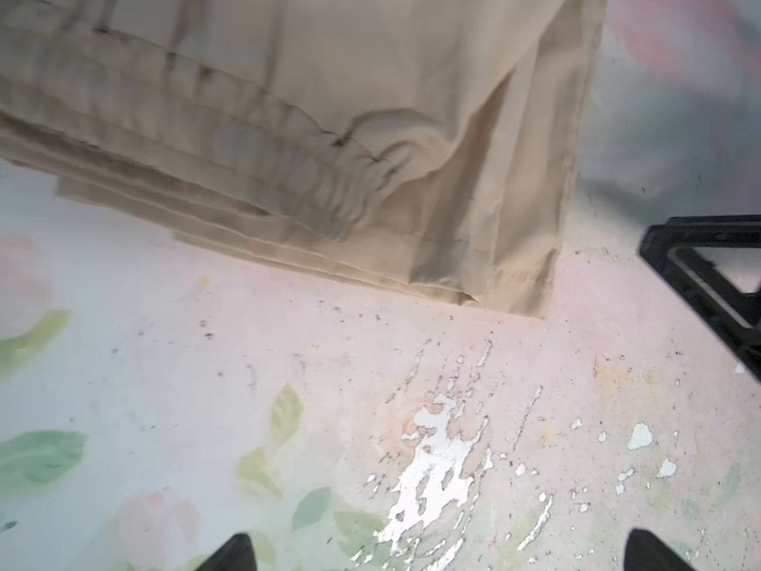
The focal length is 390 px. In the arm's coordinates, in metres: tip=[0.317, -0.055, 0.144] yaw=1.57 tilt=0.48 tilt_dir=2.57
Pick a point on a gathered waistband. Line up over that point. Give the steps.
Gathered waistband: pixel (168, 120)
Spot straight below the gripper: (370, 398)
Offset right in the picture ≈ -0.077 m
Offset up in the picture ≈ 0.117 m
Picture right, in the arm's axes = (cos(yaw), sin(yaw)) = (cos(1.57), sin(1.57)) = (0.001, 1.000)
Picture up, in the arm's axes = (-sin(yaw), cos(yaw)) = (-1.000, 0.001)
Move = offset right * picture right + offset up * picture up = -0.077 * (0.001, 1.000) + 0.117 * (-1.000, 0.001) = (-0.117, -0.077) m
Goal = tip + move = (0.317, -0.055) + (-0.117, -0.077) = (0.200, -0.132) m
Length of the move = sqrt((-0.117)^2 + (-0.077)^2) = 0.140 m
Lined up to begin with (within 0.02 m)? 0.140 >= 0.02, so no
